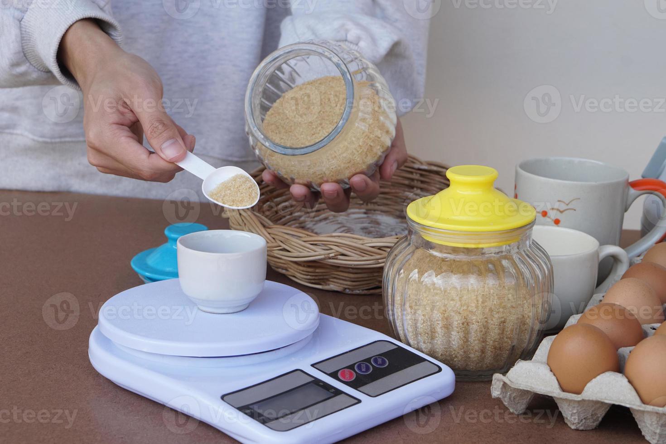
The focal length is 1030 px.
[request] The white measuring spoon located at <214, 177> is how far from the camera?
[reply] 786 mm
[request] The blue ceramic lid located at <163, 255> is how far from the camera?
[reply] 821 mm
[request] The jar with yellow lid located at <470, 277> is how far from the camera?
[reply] 672 mm
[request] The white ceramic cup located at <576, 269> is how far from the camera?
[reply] 737 mm
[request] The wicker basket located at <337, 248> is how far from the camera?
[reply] 777 mm
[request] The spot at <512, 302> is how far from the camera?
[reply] 674 mm
